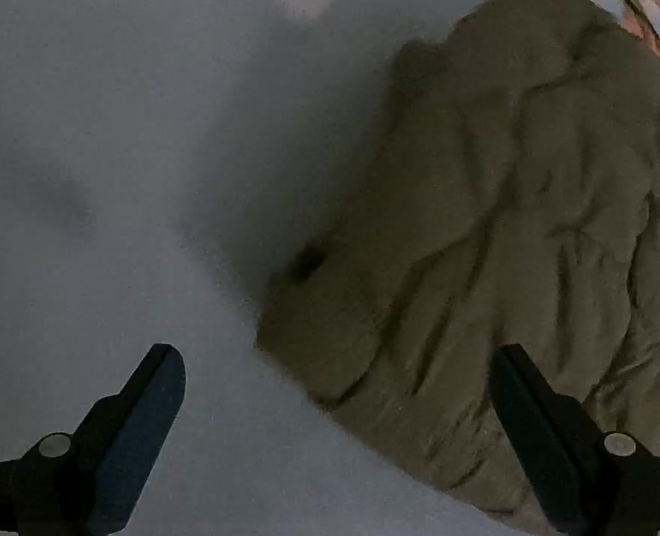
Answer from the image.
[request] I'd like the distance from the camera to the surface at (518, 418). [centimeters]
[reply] 9.0 centimeters
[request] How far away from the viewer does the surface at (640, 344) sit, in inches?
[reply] 7.2 inches
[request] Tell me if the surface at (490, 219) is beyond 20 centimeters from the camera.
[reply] no
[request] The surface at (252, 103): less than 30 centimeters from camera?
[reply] yes
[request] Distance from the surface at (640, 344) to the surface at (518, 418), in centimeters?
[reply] 14.5 centimeters
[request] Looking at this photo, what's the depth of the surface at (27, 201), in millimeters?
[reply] 152 millimeters
